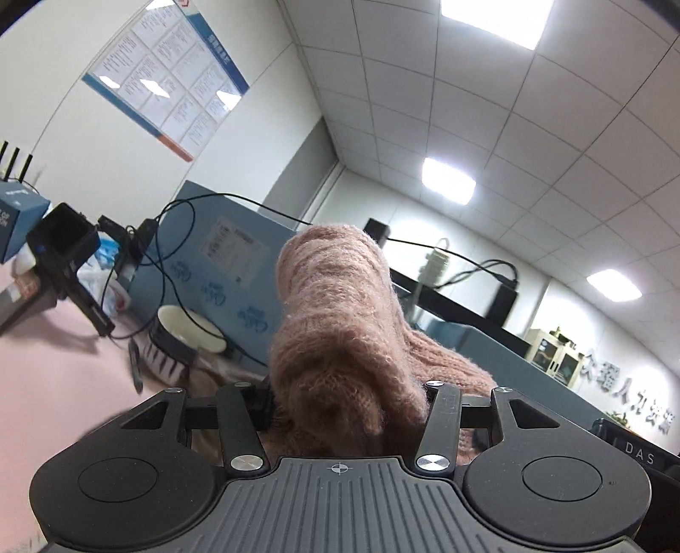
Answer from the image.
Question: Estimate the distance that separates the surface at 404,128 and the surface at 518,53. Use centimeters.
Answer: That's roughly 157.5 centimeters.

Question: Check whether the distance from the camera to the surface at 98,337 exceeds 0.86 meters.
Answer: no

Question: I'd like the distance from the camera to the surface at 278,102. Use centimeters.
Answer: Roughly 251.8 centimeters from the viewpoint.

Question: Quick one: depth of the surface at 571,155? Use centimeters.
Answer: 173.0 centimeters, roughly.

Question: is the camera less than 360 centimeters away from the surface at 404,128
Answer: yes

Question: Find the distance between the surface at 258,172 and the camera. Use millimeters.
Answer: 2875 millimeters from the camera.

